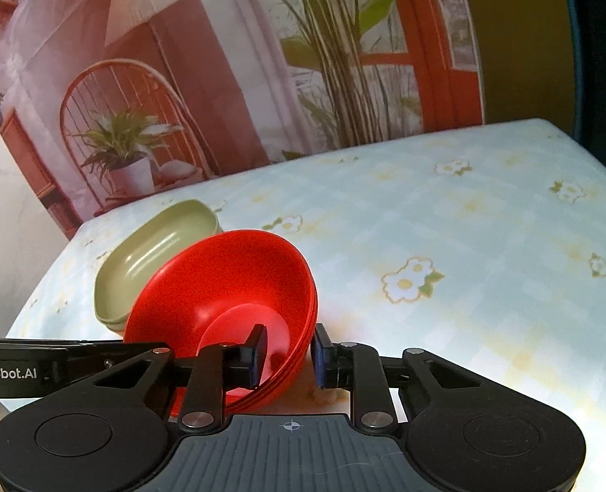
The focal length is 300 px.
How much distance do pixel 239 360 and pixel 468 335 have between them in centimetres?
14.6

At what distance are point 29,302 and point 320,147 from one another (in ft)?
2.133

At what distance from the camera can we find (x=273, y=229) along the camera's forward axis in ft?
1.068

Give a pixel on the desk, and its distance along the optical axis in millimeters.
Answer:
(466, 227), 239 millimeters

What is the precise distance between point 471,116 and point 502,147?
0.125m

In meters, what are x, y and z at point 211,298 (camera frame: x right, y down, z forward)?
(-0.059, 0.034, 0.188)

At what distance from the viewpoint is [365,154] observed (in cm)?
40.4

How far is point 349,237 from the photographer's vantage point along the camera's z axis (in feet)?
0.909

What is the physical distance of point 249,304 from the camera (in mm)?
189

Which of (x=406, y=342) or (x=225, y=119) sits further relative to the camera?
(x=225, y=119)

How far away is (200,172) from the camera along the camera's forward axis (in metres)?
0.614

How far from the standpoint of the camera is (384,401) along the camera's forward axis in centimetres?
6.4

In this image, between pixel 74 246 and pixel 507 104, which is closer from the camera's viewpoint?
pixel 507 104

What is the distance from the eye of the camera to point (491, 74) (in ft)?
1.184

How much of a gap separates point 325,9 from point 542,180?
37.3 cm

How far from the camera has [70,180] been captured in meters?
0.680

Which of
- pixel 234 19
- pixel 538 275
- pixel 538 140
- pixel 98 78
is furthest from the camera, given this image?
pixel 98 78

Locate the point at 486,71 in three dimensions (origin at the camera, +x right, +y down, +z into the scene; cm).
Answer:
(29.3, -27.8, 36.0)
